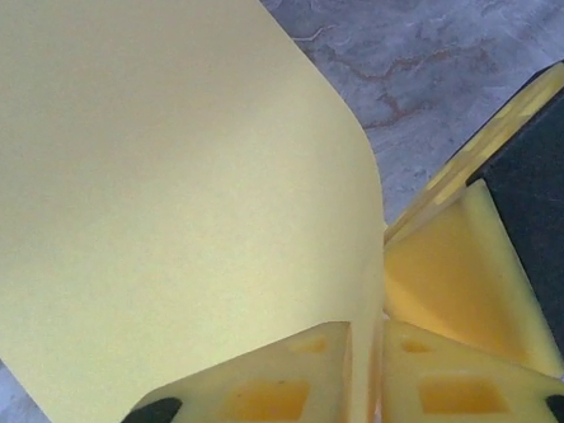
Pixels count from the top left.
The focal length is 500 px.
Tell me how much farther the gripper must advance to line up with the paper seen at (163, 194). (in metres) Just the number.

0.041

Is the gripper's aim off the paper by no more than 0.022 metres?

No.

